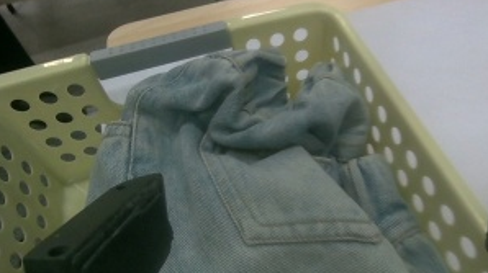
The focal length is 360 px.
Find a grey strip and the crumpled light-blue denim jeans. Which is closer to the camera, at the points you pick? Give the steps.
Grey strip: at (159, 48), depth: about 20.1 cm
Crumpled light-blue denim jeans: at (289, 206), depth: about 14.5 cm
Compare the depths: 14.5 < 20.1
Closer to the camera: crumpled light-blue denim jeans
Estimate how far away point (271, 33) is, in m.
0.212
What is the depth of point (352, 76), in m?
0.197
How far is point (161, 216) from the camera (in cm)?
8.4
